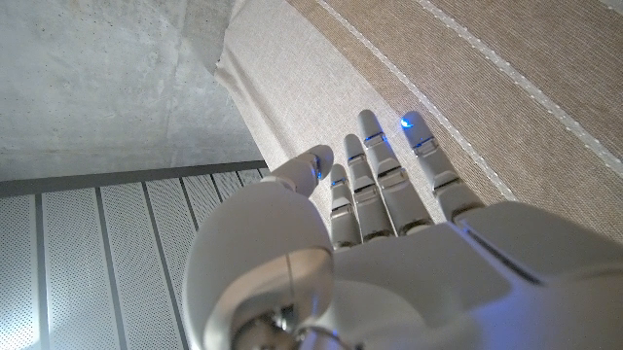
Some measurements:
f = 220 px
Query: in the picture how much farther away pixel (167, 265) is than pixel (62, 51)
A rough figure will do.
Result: About 33 centimeters.
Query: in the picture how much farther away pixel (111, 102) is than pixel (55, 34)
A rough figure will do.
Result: About 21 centimeters.
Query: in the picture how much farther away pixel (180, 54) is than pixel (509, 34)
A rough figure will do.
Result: About 54 centimeters.
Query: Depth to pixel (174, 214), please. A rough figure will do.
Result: About 115 centimeters.
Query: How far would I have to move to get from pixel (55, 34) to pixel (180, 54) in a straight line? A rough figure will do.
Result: About 33 centimeters.
